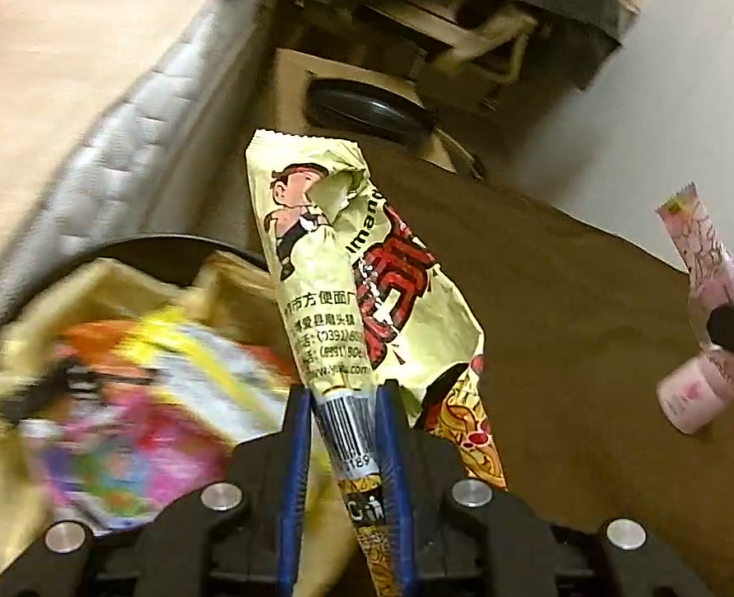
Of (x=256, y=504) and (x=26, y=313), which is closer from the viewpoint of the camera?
(x=256, y=504)

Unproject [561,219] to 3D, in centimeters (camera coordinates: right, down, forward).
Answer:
(19.9, -7.9, 48.3)

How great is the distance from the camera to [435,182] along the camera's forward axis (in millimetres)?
420

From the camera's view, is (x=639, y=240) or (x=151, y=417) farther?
(x=639, y=240)

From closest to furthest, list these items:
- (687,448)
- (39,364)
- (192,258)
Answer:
(39,364)
(192,258)
(687,448)

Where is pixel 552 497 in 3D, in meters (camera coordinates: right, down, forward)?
(0.104, 0.111, 0.254)

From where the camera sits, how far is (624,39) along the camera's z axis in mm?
1157

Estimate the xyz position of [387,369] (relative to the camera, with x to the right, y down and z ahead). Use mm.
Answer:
(5, 18, 131)

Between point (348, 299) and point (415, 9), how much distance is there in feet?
3.473

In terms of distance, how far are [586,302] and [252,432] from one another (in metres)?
0.306

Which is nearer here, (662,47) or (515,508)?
(515,508)

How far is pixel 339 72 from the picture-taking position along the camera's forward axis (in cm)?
101.0

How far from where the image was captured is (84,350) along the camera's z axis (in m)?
0.232

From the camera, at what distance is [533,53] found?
1020 millimetres

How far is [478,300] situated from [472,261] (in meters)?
0.040

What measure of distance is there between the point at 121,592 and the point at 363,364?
7.8cm

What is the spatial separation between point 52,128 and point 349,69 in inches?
33.75

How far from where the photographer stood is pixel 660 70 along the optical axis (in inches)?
39.88

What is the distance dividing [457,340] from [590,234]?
0.420 m

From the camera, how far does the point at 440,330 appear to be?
0.140 m

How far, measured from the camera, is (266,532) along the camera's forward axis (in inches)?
2.86

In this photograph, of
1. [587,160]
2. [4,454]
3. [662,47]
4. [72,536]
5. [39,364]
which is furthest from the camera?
[587,160]

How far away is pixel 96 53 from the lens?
391mm
